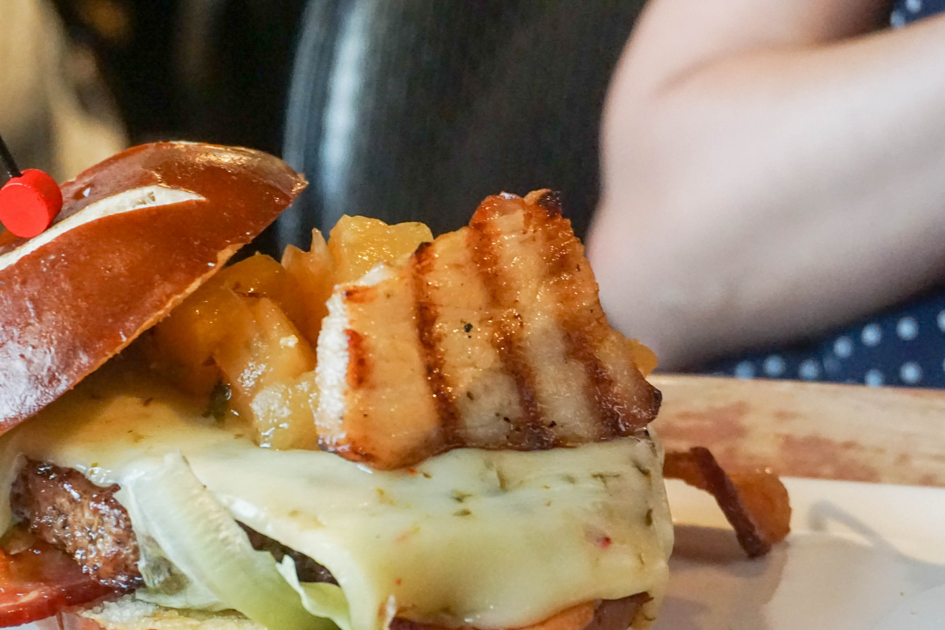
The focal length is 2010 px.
How much distance lies between the beef patty seen at 105,526 and the melted white cheese seen at 385,517, point to point?
[1] 1.6cm
[2] 5.5cm
[3] 10.1cm
[4] 2.9cm
2
What gripper opening do I need for the grilled pork belly slice seen at 479,346?
[1] 5.1cm
[2] 7.9cm
1
What is the Euclidean distance between the grilled pork belly slice seen at 479,346 and the red toothpick seen at 23,192?
[1] 17.4cm
[2] 8.8cm
2
